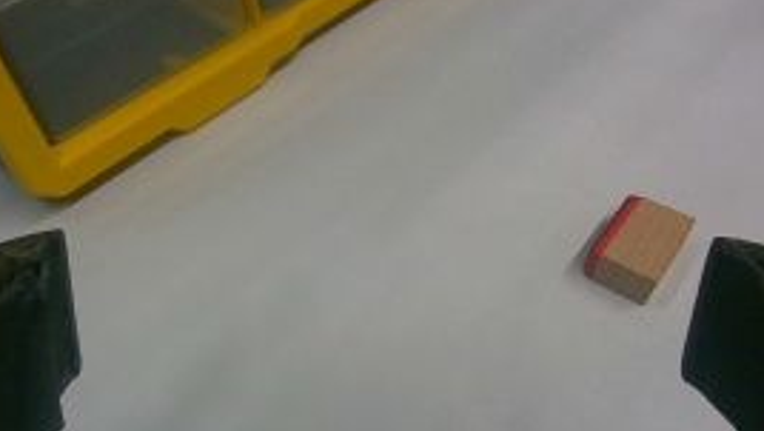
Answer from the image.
> What depth does the camera see the block @ 642,246 at?
Its depth is about 21.9cm.
> need width of the block @ 642,246
Something like 2.5cm.
